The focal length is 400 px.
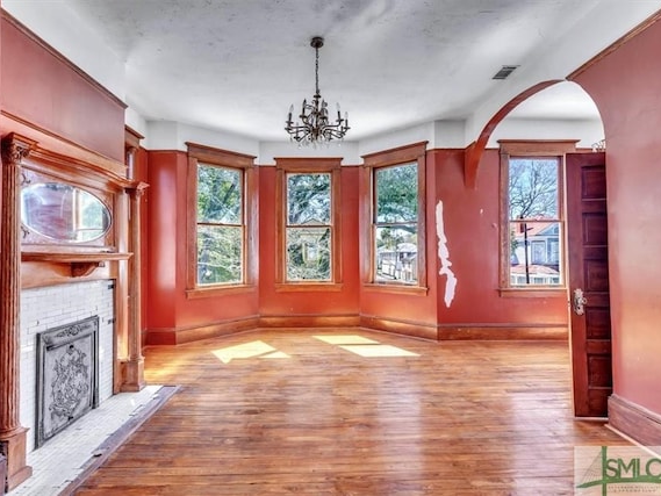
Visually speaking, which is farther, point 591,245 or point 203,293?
point 203,293

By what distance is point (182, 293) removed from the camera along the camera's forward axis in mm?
5177

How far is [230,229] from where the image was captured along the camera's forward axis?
5.83m

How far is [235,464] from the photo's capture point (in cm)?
227

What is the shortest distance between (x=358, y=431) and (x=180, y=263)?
3451 millimetres

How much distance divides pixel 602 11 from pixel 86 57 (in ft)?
12.1

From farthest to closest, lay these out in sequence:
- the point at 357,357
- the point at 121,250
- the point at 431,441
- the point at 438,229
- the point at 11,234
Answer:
the point at 438,229, the point at 357,357, the point at 121,250, the point at 431,441, the point at 11,234

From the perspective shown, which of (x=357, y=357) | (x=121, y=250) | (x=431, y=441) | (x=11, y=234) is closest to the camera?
(x=11, y=234)

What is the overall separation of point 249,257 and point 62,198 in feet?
11.4

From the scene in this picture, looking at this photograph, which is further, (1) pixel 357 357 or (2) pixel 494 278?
(2) pixel 494 278

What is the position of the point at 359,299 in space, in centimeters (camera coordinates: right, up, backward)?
(45, -80, -622)

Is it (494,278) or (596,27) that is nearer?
(596,27)

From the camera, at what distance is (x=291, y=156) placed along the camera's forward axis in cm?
612

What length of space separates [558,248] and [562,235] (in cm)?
18

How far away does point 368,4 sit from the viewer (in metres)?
2.72

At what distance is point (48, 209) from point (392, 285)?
173 inches

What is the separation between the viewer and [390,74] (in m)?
3.89

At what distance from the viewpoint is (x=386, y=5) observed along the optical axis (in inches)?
108

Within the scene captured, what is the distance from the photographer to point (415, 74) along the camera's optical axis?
154 inches

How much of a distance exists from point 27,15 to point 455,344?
511 centimetres

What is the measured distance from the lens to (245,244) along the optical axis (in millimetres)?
5946

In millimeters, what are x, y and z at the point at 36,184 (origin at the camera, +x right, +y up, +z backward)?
(-1773, 385, -2361)

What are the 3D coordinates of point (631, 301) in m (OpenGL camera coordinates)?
(1.94, -0.35, -2.62)
